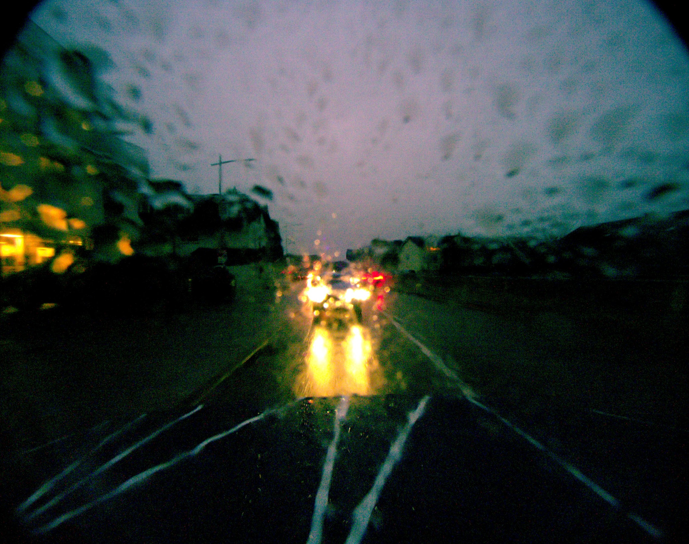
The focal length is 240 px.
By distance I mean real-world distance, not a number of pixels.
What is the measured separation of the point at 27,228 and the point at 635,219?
5444 cm

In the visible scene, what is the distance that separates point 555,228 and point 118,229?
1150 inches

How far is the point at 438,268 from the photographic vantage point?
5293cm

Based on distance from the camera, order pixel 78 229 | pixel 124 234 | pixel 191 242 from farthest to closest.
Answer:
1. pixel 191 242
2. pixel 124 234
3. pixel 78 229

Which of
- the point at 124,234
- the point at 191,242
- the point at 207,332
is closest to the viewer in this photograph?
the point at 207,332

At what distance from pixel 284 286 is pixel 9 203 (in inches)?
625

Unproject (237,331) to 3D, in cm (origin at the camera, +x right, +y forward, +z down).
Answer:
(-304, 680, 160)

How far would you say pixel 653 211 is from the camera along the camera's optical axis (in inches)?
1223

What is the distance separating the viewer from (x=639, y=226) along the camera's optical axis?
29.6 metres

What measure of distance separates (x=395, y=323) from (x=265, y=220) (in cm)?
2943

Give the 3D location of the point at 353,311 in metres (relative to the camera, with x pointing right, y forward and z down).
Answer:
(0.26, 8.57, 1.29)

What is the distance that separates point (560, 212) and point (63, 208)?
30.2 metres

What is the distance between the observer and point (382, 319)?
8344 millimetres

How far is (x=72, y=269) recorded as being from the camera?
7287mm

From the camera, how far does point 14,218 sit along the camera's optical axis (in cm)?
857

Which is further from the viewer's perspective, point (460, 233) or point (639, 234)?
point (460, 233)

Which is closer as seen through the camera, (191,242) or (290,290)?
(290,290)

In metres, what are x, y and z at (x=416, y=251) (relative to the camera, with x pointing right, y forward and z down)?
(15.95, 54.83, -5.30)

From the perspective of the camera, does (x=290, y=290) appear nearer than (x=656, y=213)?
Yes

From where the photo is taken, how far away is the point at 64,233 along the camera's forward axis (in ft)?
33.3

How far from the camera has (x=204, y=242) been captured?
24.6 meters

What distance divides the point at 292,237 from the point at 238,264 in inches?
533

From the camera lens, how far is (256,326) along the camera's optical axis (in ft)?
24.6
